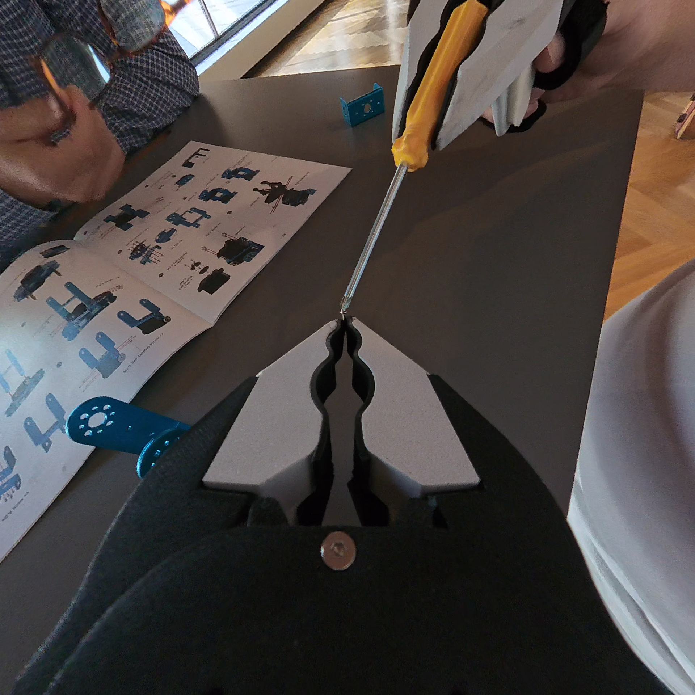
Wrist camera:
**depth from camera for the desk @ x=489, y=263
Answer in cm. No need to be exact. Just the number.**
20

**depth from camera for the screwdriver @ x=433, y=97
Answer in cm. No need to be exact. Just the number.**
13

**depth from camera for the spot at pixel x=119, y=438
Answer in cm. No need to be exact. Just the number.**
16

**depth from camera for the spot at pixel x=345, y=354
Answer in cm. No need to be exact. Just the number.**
20

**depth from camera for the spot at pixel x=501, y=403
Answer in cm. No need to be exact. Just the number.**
16

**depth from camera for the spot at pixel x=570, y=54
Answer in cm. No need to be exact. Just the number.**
14

